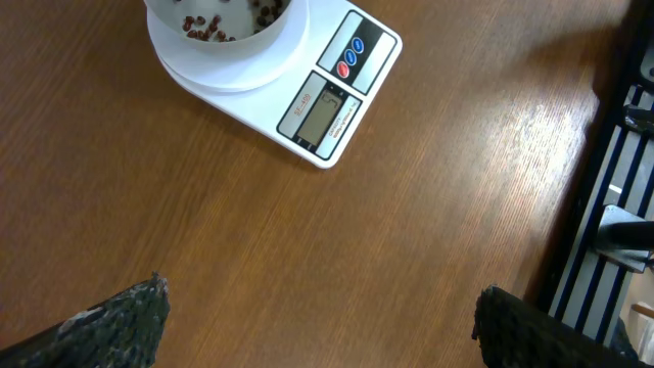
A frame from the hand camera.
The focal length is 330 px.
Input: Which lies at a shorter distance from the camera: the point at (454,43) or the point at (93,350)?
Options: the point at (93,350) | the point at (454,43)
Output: the point at (93,350)
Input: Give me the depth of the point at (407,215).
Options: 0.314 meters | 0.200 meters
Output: 0.314 meters
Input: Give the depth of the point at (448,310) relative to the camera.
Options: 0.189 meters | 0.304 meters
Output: 0.304 meters
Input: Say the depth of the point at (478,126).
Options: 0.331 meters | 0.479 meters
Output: 0.331 meters
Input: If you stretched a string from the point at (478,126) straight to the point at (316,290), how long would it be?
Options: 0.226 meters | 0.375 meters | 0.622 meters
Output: 0.226 meters
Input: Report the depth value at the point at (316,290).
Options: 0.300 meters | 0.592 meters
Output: 0.300 meters
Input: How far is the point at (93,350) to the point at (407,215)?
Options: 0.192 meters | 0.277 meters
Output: 0.277 meters
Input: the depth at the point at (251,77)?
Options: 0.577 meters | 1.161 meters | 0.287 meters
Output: 0.287 meters
